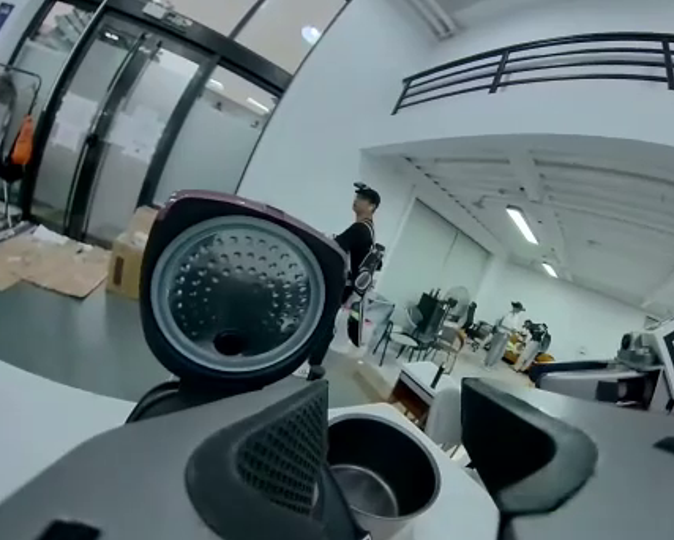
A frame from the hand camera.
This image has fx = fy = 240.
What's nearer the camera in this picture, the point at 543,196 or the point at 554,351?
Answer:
the point at 543,196
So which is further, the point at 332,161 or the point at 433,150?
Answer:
the point at 332,161
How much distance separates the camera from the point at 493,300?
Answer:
approximately 4.83m
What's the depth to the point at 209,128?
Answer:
approximately 2.47m
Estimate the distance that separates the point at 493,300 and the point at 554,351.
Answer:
approximately 1.86m
